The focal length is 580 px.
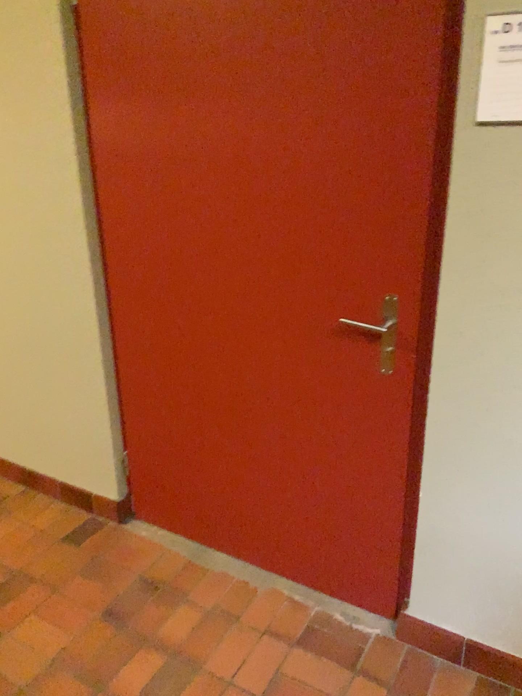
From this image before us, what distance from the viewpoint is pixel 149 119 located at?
1.76m

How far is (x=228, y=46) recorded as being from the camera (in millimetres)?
1554

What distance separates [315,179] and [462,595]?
4.09 feet

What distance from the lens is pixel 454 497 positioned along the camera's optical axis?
1584 mm

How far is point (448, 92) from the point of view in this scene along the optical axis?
1333 mm

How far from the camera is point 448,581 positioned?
1674 millimetres

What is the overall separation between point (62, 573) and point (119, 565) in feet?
0.65

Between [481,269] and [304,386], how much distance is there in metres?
0.64

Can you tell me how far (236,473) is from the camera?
203cm

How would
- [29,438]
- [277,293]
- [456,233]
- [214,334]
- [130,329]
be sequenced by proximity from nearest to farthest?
1. [456,233]
2. [277,293]
3. [214,334]
4. [130,329]
5. [29,438]

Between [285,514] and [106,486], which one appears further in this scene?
[106,486]

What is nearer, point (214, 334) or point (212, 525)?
point (214, 334)

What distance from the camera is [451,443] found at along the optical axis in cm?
154

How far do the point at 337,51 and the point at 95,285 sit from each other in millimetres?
1155

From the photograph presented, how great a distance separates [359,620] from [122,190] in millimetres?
1590

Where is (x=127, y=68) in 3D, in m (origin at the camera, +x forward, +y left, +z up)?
(1.74, 0.40, 0.82)

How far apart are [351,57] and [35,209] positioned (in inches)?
50.5

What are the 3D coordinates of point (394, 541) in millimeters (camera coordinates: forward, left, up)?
(1768, -411, -614)

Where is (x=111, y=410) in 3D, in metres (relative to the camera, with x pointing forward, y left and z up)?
(2.24, 0.58, -0.27)

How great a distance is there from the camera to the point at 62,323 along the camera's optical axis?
2.23m

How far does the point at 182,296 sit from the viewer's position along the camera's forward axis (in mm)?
1903

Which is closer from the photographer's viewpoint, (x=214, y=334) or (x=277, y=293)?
(x=277, y=293)

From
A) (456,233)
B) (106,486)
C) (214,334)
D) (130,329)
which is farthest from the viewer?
(106,486)
